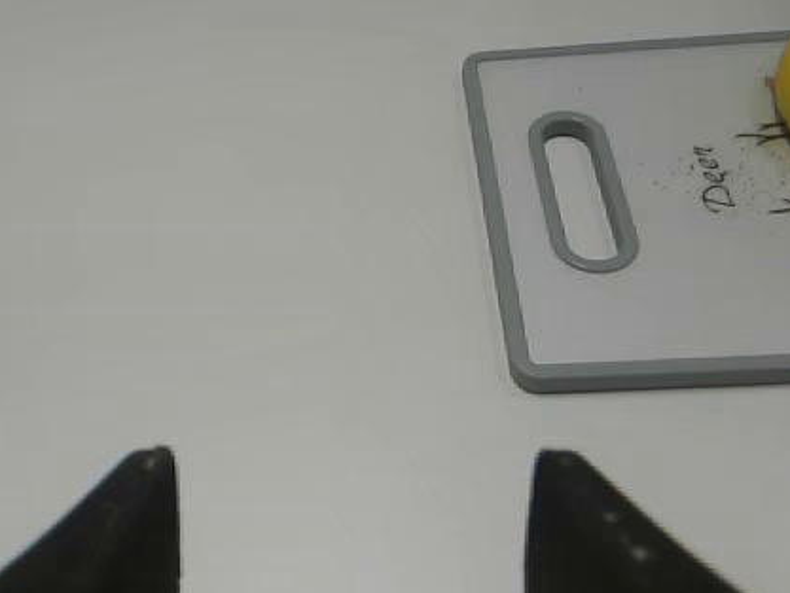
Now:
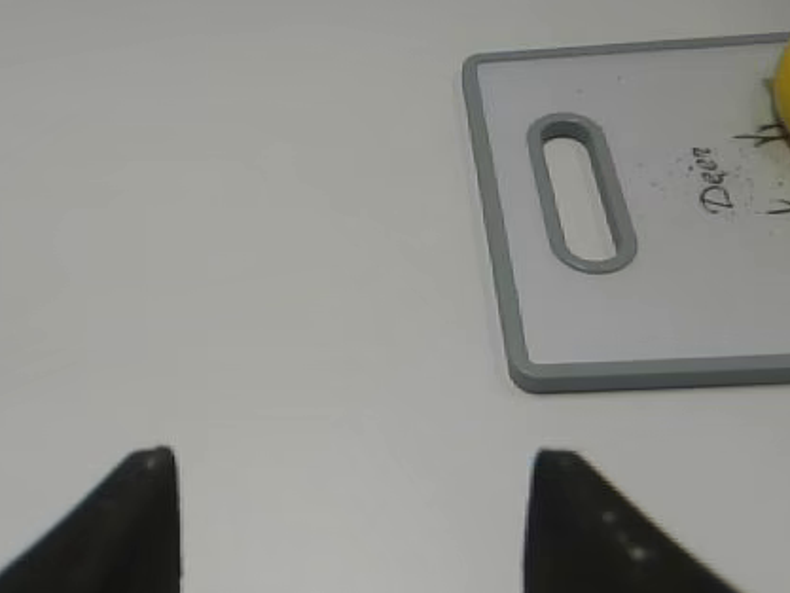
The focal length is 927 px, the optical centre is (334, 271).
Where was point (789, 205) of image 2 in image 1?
out of view
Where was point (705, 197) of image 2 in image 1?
[707, 197]
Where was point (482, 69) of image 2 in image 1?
[482, 67]
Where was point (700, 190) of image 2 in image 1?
[701, 189]
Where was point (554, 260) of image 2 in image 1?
[555, 259]
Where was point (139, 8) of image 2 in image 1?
[138, 6]
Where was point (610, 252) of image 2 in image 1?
[612, 252]
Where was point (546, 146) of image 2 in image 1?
[547, 145]
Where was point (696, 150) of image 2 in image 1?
[697, 149]
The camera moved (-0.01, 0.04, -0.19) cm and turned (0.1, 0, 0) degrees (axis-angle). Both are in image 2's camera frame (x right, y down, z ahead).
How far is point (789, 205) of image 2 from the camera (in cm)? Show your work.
Same point in image 1: out of view, so can't triangulate
Depth by eye ~ 44.4 cm
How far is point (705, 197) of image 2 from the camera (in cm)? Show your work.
Same point in image 1: (707, 197)
Lens distortion: small
With the camera's turn undone = (707, 197) rotated by (-0.1, 0, 0) degrees = (707, 199)
Disparity in x = 707 - 705 = 2 px, too small to triangulate
Depth by eye ~ 45.1 cm
